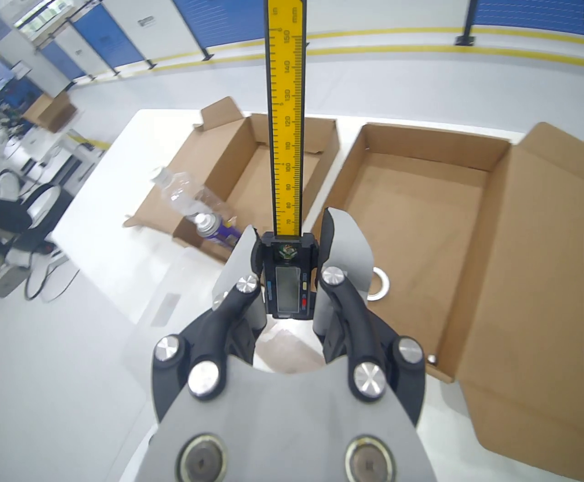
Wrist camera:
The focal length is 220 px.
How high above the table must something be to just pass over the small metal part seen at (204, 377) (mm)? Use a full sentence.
The top of the small metal part seen at (204, 377) is 299 mm above the table.
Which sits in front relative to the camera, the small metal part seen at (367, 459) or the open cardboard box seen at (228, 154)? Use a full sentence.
Of the small metal part seen at (367, 459) and the open cardboard box seen at (228, 154), the camera is closer to the small metal part.
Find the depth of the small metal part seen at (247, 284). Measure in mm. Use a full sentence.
The small metal part seen at (247, 284) is at a depth of 86 mm.
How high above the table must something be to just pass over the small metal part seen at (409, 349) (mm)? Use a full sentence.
The top of the small metal part seen at (409, 349) is 270 mm above the table.
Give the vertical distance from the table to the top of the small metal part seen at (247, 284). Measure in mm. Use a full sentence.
The top of the small metal part seen at (247, 284) is 279 mm above the table.
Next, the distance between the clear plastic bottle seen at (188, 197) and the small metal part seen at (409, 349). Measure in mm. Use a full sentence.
A string stretched from the clear plastic bottle seen at (188, 197) to the small metal part seen at (409, 349) would measure 357 mm.
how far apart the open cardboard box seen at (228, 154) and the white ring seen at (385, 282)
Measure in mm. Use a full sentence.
In the real scene, the open cardboard box seen at (228, 154) and the white ring seen at (385, 282) are separated by 401 mm, point to point.
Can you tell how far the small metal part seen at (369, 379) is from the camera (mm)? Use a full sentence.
The small metal part seen at (369, 379) appears at a camera distance of 56 mm.
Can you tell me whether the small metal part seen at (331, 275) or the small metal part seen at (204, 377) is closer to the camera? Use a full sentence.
Looking at the small metal part seen at (331, 275) and the small metal part seen at (204, 377), the camera sits closer to the small metal part seen at (204, 377).
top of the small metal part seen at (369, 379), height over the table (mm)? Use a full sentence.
Measured up from the table, the highest point of the small metal part seen at (369, 379) is at 286 mm.
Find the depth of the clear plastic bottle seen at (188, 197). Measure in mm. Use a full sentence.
The camera is separated from the clear plastic bottle seen at (188, 197) by 347 mm.
